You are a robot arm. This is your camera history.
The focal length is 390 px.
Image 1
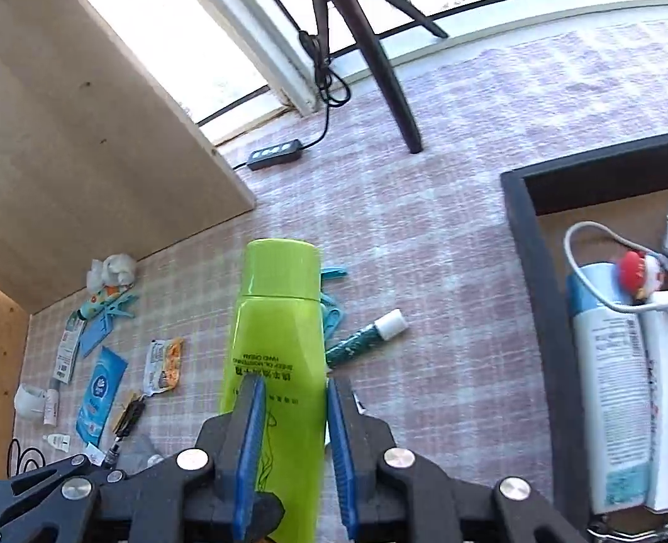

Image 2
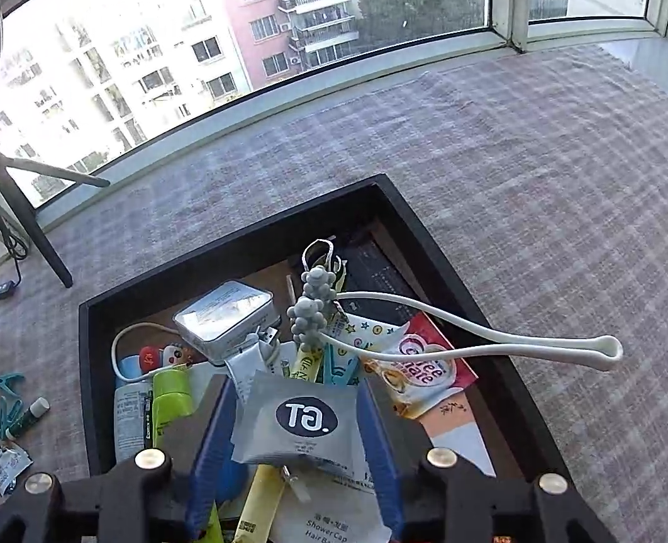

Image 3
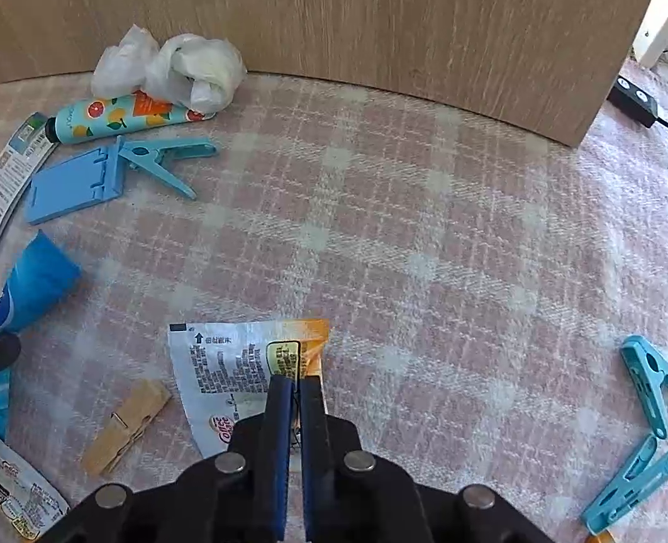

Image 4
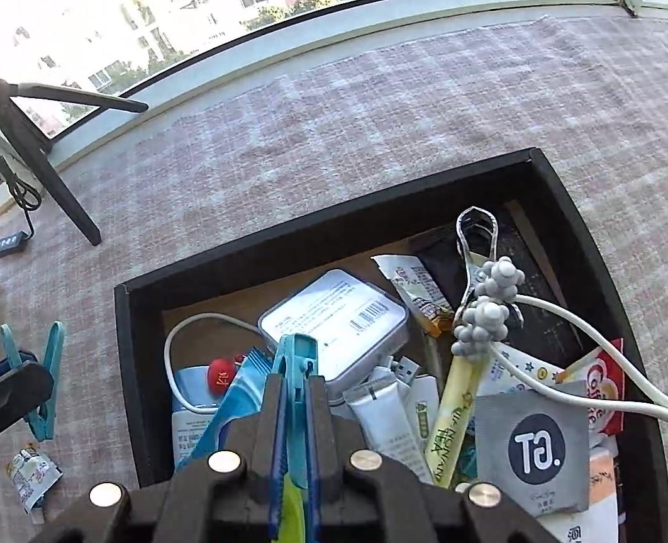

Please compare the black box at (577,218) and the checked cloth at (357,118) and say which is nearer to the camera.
The black box
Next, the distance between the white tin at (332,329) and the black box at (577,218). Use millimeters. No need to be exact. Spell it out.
One hundred seventy-three millimetres
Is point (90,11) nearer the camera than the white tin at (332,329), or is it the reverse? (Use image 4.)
The white tin at (332,329)
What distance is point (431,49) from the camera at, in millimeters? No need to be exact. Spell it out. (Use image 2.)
Five hundred thirty-four millimetres
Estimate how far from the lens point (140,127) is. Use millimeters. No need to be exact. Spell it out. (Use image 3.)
One hundred ninety-four millimetres
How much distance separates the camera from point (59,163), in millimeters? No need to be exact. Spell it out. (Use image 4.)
Three hundred sixty-six millimetres
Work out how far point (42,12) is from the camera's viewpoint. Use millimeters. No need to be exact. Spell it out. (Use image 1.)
Two hundred one millimetres
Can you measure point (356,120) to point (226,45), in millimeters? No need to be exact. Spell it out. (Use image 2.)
Two hundred millimetres
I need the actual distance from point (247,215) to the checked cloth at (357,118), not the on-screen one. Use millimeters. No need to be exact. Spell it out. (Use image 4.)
One hundred thirty millimetres
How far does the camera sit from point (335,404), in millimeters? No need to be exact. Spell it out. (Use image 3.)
One hundred fifty-one millimetres
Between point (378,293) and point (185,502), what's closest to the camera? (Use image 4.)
Point (185,502)
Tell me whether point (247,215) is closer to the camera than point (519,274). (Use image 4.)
No
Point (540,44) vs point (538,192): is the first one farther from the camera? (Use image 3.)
No
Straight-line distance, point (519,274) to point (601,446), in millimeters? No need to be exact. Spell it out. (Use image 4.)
One hundred nineteen millimetres
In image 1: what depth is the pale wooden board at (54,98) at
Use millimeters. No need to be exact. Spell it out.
Two hundred sixty-seven millimetres
